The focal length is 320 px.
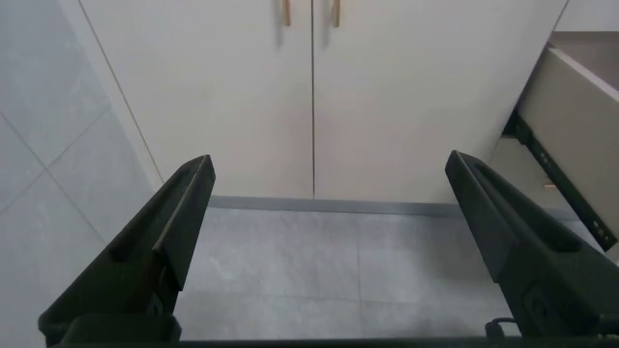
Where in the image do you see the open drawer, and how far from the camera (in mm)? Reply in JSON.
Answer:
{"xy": [571, 101], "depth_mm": 482}

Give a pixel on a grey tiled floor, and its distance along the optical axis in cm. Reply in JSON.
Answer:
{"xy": [319, 266], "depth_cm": 81.6}

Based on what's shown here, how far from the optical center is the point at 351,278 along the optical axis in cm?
78.7

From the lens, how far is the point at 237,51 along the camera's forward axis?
551 millimetres

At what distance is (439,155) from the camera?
697mm

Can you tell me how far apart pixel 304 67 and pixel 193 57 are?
199mm

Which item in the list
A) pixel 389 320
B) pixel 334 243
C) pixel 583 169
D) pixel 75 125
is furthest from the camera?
pixel 334 243

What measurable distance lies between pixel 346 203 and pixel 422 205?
0.715 feet

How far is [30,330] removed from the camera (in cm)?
48.4

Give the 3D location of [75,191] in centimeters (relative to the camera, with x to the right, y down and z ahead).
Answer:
(-41.9, 2.9, 56.0)

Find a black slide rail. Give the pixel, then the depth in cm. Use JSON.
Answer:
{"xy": [563, 185], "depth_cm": 50.1}

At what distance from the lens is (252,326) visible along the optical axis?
0.712 m

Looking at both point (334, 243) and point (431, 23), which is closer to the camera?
point (431, 23)

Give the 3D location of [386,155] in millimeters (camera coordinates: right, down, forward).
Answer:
(177, -47, 707)

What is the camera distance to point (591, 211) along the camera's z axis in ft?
1.478

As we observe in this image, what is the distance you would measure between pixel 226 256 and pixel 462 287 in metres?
0.608

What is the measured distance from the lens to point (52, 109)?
0.501 m

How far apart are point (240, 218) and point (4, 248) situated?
0.546 m

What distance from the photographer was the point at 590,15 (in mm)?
480

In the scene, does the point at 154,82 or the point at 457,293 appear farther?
the point at 457,293
